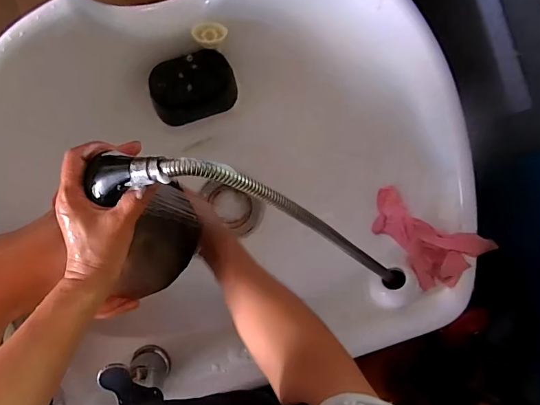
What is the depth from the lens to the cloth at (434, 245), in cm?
51.5
